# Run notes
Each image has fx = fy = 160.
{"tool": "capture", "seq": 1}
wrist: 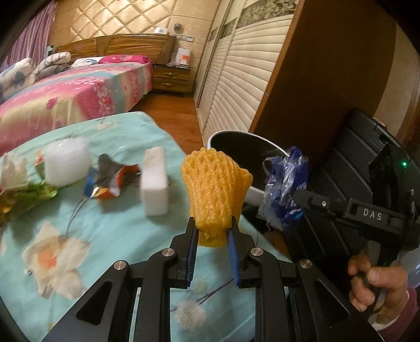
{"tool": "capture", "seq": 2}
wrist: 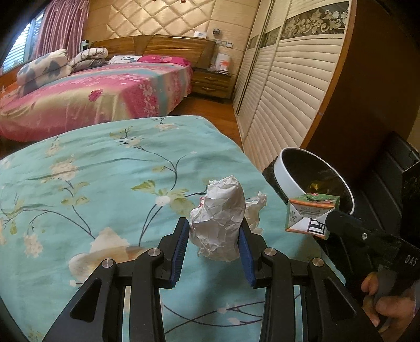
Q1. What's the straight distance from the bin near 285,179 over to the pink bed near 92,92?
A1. 0.730 m.

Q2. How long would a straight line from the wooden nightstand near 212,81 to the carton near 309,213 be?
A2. 2.174 m.

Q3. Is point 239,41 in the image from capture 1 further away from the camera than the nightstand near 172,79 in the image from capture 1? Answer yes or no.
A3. No.

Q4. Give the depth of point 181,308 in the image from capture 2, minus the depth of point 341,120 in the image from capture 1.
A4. -0.326 m.

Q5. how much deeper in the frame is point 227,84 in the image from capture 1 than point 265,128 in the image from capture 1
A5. 0.380 m.

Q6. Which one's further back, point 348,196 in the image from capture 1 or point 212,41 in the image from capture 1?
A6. Point 212,41 in the image from capture 1.

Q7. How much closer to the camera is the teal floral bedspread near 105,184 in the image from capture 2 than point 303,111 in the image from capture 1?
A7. 0.218 m.

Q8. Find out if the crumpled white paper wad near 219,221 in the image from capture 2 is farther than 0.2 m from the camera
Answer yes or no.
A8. No.

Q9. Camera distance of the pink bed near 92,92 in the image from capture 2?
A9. 0.457 m.

